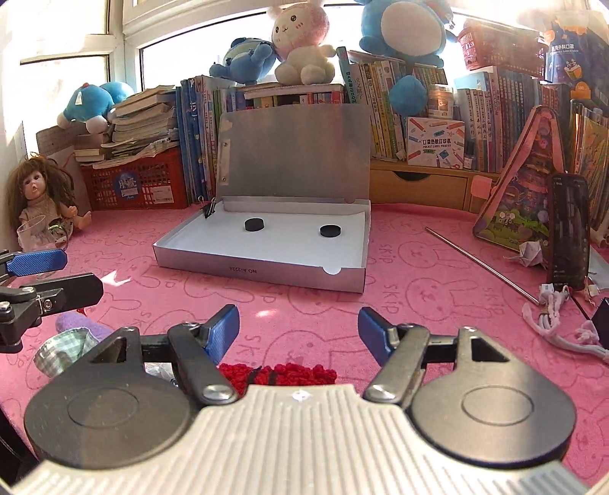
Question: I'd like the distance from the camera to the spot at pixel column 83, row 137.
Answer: The spot at pixel column 83, row 137 sits about 58.3 centimeters away.

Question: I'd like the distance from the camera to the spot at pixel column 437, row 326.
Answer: The spot at pixel column 437, row 326 sits about 26.3 centimeters away.

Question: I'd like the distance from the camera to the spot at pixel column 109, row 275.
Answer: The spot at pixel column 109, row 275 sits about 37.1 centimeters away.

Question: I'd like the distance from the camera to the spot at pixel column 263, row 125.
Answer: The spot at pixel column 263, row 125 sits about 53.9 centimeters away.

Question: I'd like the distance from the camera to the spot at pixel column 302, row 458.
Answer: The spot at pixel column 302, row 458 sits about 3.8 centimeters away.

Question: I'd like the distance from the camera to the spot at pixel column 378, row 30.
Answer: The spot at pixel column 378, row 30 sits about 44.4 centimeters away.

